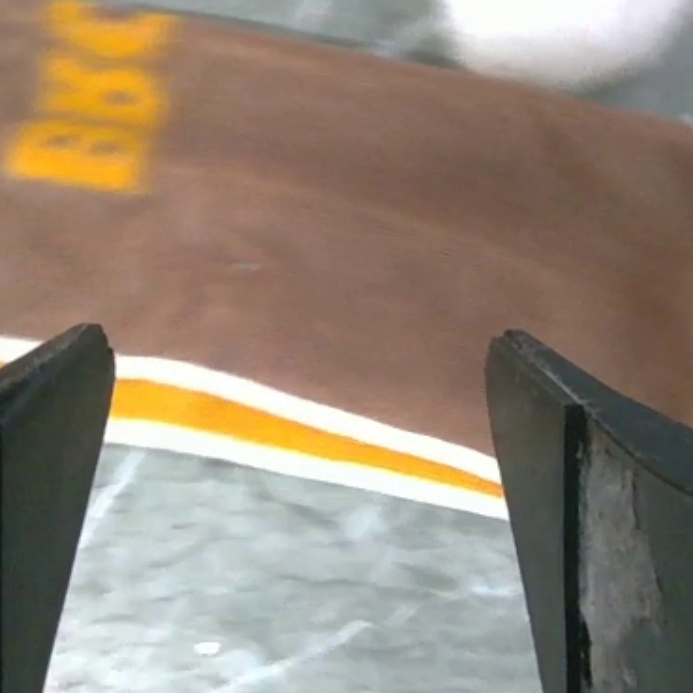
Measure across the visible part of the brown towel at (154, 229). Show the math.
True span ≈ 12.4 cm
Opposite edges: (126, 423), (186, 17)
Span in pixels = √((186 - 126)² + (423 - 17)²) = 410 px
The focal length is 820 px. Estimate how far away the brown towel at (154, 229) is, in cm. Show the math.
Distance = focal length · true span / span in pixels = 820 · 12.4 / 410 = 24.8 cm
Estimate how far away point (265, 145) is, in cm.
24.4
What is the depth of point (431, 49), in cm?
26.0
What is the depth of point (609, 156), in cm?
23.6
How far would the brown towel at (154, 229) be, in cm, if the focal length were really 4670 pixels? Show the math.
Distance = focal length · true span / span in pixels = 4670 · 12.4 / 410 = 141.2 cm
